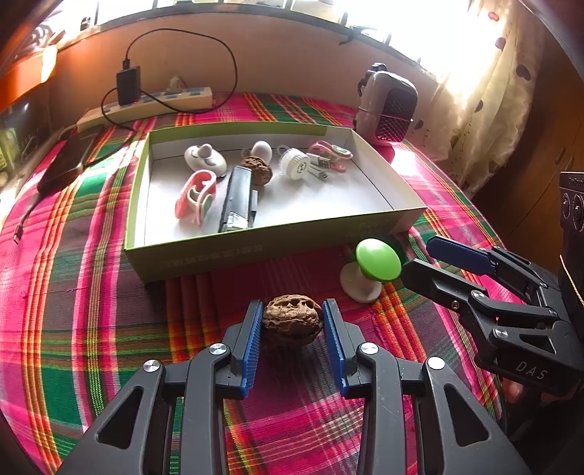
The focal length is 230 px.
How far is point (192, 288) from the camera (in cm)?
12.7
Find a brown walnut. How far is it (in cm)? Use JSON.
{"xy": [292, 323], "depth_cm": 10.4}
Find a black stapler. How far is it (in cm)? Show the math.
Location: (239, 199)
Opposite edges: (225, 198), (252, 203)
Apparent size = sqrt((252 - 225)^2 + (203 - 198)^2) = 27 px
True size: about 1.8 cm
Distance from the camera = focal length * true size / apparent size = 230 * 1.8 / 27 = 15.3 cm
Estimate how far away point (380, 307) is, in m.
0.149
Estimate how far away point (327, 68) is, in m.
0.404
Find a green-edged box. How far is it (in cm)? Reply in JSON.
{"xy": [234, 252], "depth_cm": 12.9}
